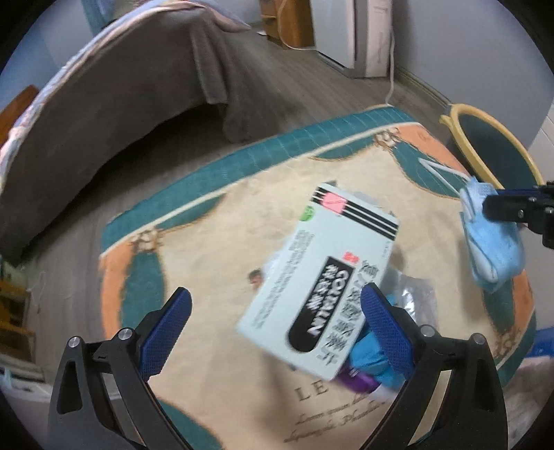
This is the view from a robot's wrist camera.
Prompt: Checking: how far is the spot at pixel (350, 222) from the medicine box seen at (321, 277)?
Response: Just about 46 mm.

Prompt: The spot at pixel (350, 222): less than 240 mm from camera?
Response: yes

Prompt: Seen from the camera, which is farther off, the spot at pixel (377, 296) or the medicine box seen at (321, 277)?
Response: The medicine box seen at (321, 277) sits farther back.

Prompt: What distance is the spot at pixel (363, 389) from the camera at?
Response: About 117 mm from the camera.

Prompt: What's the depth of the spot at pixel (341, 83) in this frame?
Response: That's 739 mm.

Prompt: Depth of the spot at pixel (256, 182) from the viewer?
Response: The spot at pixel (256, 182) sits about 230 mm away.

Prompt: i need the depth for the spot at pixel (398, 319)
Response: The camera is 73 mm from the spot at pixel (398, 319).

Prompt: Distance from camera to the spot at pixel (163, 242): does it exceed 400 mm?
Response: no

